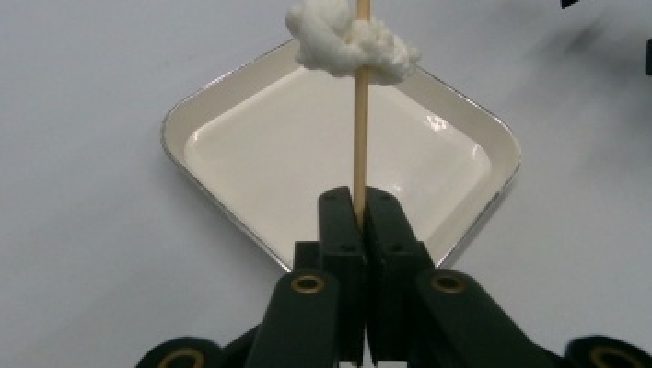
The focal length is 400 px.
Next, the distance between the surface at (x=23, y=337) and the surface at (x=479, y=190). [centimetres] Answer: 22.1 centimetres
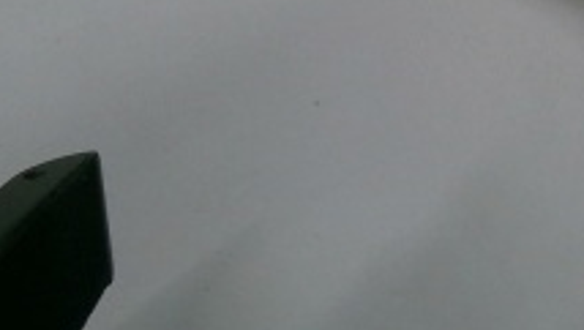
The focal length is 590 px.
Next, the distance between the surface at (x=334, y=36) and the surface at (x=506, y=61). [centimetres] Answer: 4.7 centimetres
